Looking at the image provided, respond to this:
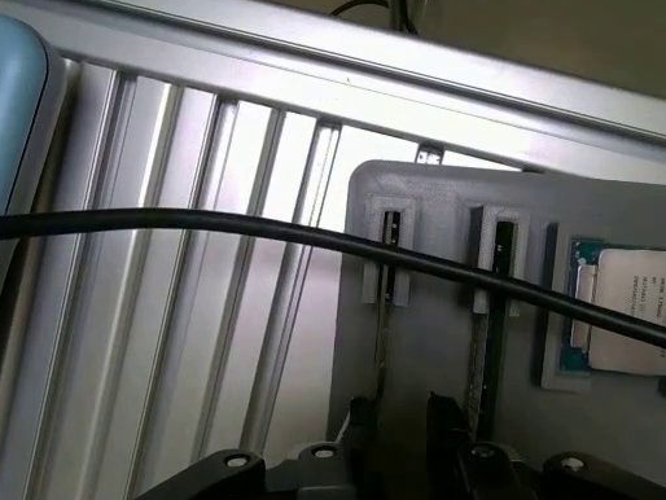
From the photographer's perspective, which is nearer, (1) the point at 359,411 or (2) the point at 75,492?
(1) the point at 359,411

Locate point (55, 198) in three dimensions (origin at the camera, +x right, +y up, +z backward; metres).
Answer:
(-0.108, 0.020, -0.206)

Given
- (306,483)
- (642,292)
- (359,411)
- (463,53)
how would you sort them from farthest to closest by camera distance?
(463,53)
(642,292)
(359,411)
(306,483)

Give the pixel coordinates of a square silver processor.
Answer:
[643, 310]

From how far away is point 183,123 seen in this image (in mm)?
201

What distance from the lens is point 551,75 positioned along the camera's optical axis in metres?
0.187

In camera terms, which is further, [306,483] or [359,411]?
[359,411]

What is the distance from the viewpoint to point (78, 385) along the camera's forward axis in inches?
8.11

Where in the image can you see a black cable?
(209, 223)

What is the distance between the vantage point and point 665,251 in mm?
166

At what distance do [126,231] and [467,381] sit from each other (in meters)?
0.143

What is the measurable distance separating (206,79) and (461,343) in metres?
0.138

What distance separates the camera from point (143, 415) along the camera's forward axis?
20.4 centimetres

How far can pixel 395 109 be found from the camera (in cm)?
19.3

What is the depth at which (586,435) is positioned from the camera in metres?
0.179

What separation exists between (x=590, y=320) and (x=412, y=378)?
0.066 metres

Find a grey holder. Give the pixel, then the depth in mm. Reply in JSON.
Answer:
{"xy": [442, 213], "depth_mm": 185}

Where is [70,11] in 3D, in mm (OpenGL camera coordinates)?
(-102, 93, -207)

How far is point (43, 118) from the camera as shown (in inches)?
6.90

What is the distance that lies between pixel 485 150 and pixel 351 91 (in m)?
0.055
